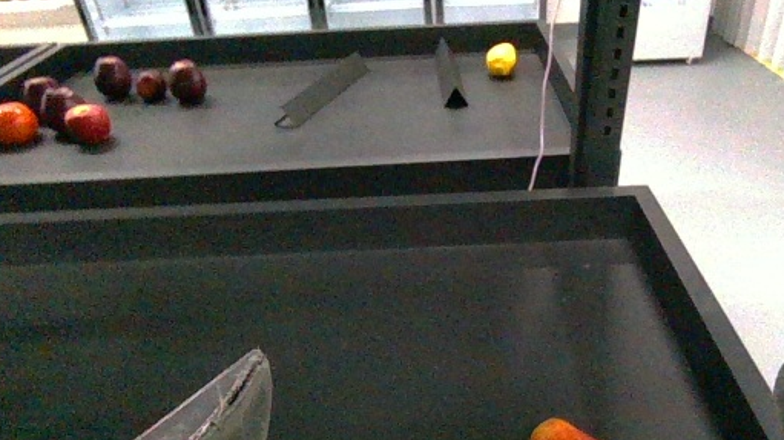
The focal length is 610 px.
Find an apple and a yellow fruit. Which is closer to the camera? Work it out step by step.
Apple: pixel (88, 121), depth ≈ 111.7 cm
Yellow fruit: pixel (504, 57), depth ≈ 138.0 cm
Comparison: 111.7 < 138.0
Closer: apple
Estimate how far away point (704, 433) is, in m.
0.574
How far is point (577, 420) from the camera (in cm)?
58.7
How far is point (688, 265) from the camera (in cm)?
70.2
